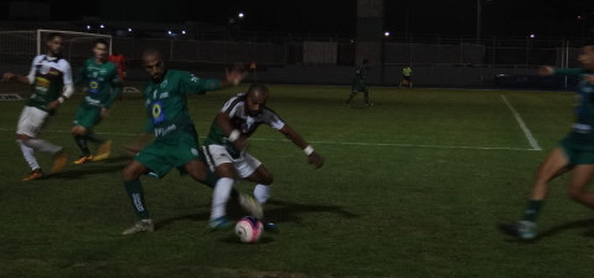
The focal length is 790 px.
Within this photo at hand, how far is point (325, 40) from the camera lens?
65.0 m

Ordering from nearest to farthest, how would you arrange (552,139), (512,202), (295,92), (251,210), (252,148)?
1. (251,210)
2. (512,202)
3. (252,148)
4. (552,139)
5. (295,92)

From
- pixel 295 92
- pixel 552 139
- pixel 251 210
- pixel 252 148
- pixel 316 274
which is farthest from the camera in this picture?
pixel 295 92

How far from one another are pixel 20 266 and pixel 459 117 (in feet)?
66.5

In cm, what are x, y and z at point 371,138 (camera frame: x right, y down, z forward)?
(165, -1, 1764)

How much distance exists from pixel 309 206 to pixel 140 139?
224 cm

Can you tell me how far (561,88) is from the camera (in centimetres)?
5398

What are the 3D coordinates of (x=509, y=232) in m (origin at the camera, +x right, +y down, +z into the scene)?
(2.06, 0.91, 7.81)

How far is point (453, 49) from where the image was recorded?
207 ft

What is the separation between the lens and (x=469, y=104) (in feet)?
108

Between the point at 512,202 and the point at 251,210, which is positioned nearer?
the point at 251,210

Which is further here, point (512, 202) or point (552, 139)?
point (552, 139)

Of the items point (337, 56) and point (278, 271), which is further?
point (337, 56)

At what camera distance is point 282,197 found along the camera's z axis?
992 cm

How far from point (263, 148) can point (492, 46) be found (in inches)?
1995

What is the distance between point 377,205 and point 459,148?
271 inches

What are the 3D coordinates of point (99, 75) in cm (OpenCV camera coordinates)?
(-315, -102, 1253)

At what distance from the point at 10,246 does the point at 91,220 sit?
134 centimetres

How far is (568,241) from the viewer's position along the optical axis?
7746 millimetres

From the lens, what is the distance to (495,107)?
31365mm

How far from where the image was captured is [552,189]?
432 inches

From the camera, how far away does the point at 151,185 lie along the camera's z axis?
10589 mm

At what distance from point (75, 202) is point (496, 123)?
15.9 metres
